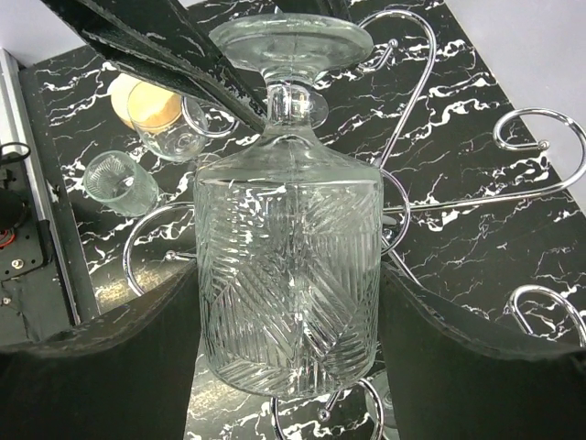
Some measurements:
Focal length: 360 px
<question>in the picture how much farther away the surface at (412,57) is than the surface at (179,366)
Give it in centimetres.</question>
<answer>48.7</answer>
<question>Give the depth of the surface at (562,285) relative to the camera. Give it in centimetres.</question>
<answer>49.6</answer>
<question>Tell me which of the surface at (363,416) and the surface at (321,279) is more distant from the lens.</question>
<answer>surface at (363,416)</answer>
<question>Estimate the distance that separates the surface at (363,416) and the surface at (310,190). Give it in centimetres.</question>
<answer>45.5</answer>
